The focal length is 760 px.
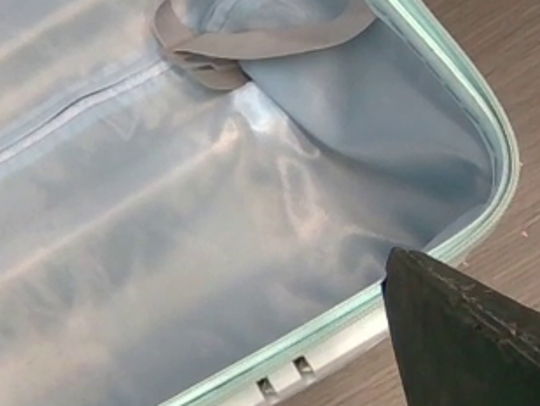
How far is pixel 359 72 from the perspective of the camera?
0.374 metres

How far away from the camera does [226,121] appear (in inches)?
16.51

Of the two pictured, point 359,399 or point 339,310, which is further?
point 359,399

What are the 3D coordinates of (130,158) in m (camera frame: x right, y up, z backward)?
(-0.082, 0.026, -0.433)

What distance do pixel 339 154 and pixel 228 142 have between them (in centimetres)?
6.3

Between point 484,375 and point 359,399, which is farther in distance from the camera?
point 359,399

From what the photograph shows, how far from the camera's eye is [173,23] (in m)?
0.456

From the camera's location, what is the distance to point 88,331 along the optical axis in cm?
40.7

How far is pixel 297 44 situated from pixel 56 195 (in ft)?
0.537

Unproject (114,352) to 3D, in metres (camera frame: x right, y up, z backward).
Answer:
(-0.084, -0.080, -0.403)

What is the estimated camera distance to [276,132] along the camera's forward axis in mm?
412

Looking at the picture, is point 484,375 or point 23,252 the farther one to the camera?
point 23,252

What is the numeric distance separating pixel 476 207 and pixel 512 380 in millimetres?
222

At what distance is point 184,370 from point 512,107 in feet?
0.759

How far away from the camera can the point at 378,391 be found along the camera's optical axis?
396 millimetres

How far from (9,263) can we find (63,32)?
15.2 centimetres

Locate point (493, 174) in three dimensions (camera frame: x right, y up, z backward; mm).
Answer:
(85, 12, -305)

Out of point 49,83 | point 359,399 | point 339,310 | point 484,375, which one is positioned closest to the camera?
point 484,375

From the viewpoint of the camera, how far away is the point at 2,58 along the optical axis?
464 mm

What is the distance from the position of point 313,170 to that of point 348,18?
86 millimetres

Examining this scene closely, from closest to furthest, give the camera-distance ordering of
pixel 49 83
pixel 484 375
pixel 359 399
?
pixel 484 375
pixel 359 399
pixel 49 83

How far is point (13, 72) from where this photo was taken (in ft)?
1.514

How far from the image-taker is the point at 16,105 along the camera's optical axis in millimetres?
458
